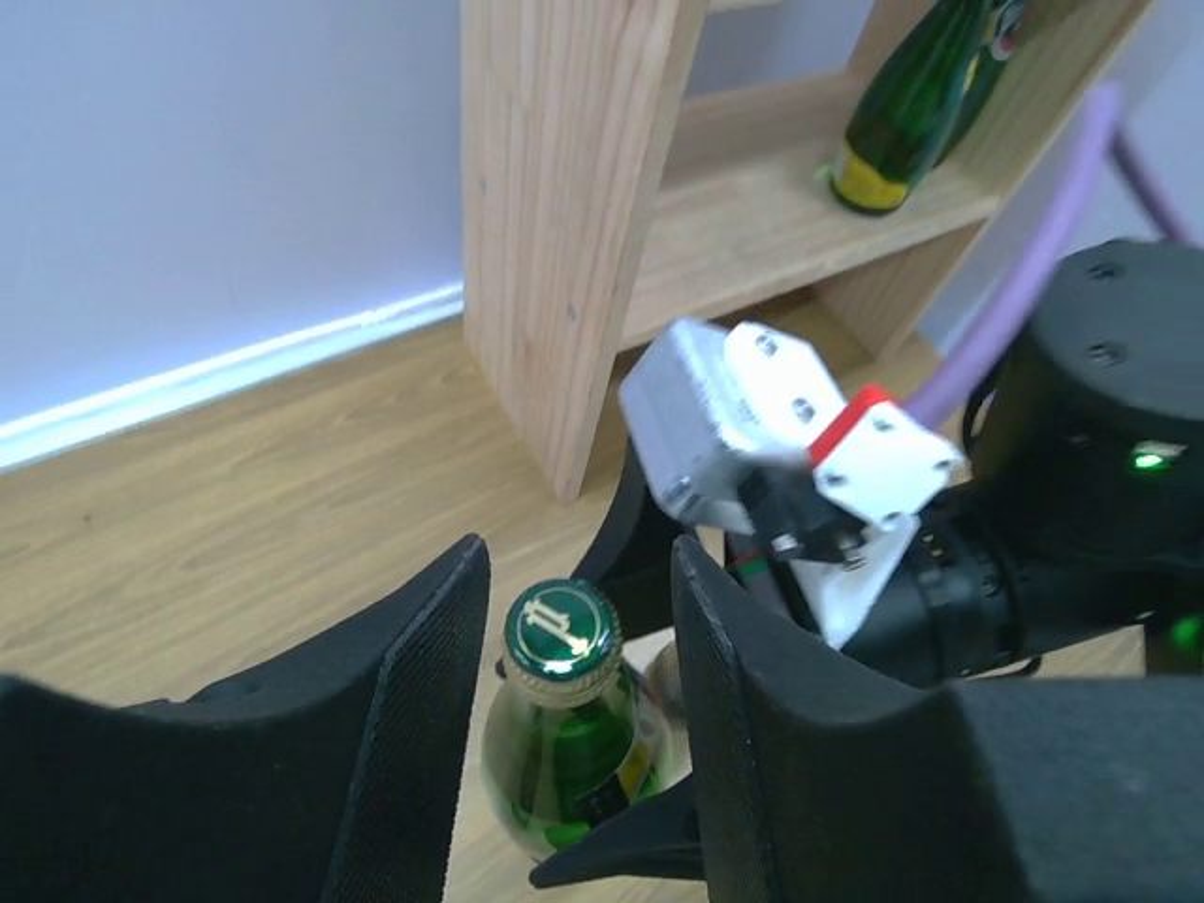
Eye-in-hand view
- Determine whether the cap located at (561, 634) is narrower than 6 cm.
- Yes
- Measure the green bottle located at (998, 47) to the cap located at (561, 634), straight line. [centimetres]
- 55.6 cm
